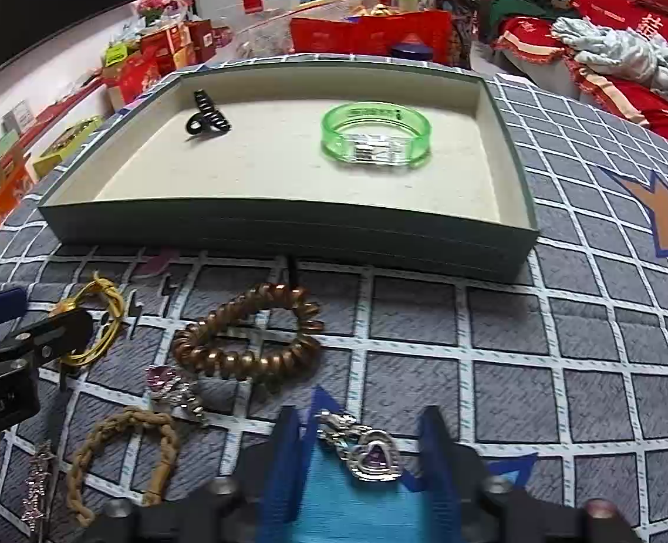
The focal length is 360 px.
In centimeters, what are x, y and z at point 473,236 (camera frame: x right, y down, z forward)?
(5.7, -1.6, 14.2)

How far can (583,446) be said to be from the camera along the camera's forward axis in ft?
0.35

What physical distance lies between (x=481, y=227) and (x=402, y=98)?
0.20 m

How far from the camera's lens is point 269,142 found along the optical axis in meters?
0.25

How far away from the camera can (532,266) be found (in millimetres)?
167

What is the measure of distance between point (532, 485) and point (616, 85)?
1440 mm

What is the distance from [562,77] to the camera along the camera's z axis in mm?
1201

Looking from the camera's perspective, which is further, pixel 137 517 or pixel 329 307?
pixel 329 307

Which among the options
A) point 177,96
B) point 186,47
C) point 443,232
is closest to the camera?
point 443,232

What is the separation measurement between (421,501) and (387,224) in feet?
0.35

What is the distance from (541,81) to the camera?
146.0 centimetres

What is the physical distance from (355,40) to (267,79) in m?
0.42

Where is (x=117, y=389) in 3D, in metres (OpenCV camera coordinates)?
(-0.097, 0.048, 0.133)

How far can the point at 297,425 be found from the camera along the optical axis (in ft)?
0.37

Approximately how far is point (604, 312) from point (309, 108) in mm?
260

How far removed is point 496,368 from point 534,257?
73 mm

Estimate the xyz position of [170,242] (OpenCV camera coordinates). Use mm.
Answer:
(-88, -18, 182)

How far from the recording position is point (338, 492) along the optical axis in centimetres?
10.5

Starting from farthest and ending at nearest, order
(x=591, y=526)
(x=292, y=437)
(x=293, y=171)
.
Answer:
(x=293, y=171), (x=292, y=437), (x=591, y=526)

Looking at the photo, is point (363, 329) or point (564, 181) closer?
point (363, 329)

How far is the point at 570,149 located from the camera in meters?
0.26

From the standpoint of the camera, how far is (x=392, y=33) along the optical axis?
63.7 cm

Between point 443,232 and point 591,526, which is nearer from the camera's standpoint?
point 591,526
